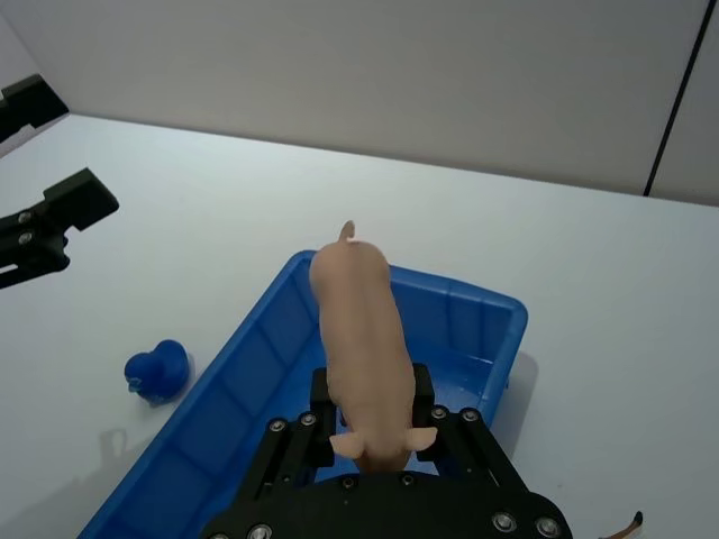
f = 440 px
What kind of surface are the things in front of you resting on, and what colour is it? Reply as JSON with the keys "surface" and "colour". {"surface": "table", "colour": "white"}
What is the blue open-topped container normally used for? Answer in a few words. Holding or storing items
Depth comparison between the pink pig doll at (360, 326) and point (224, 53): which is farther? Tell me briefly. My answer is point (224, 53).
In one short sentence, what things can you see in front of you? I can see a toy pig in my gripper, a blue bin, a small blue toy duck, and parts of another black gripper on a white table.
